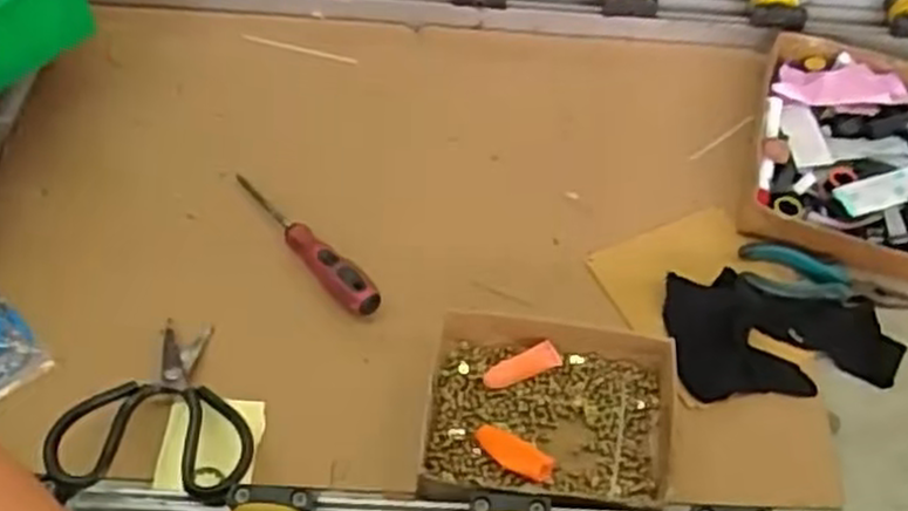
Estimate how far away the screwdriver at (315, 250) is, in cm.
69.5
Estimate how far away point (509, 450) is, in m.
0.602
